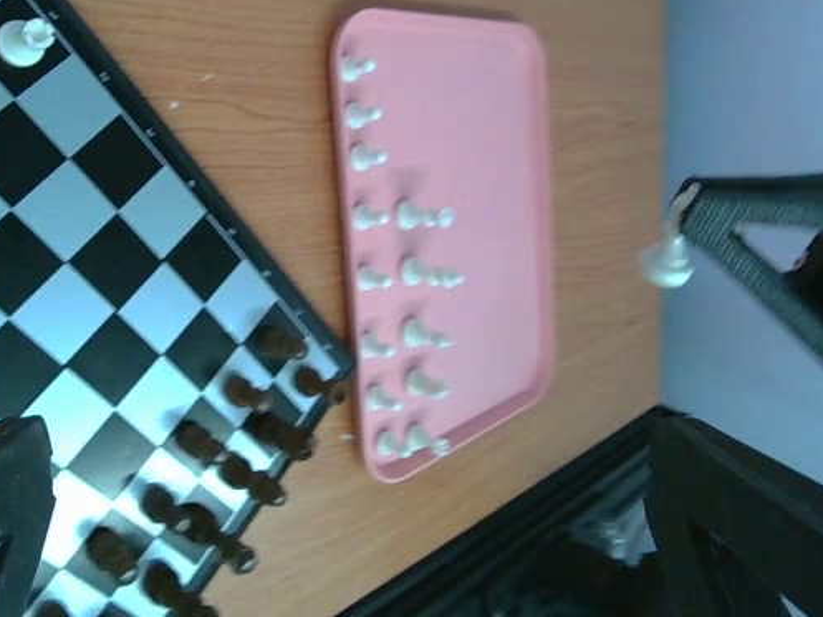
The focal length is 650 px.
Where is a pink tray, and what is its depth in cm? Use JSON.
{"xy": [456, 83], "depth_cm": 46.5}
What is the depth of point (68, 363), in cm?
27.9
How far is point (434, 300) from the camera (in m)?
0.462
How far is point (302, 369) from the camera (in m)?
0.365
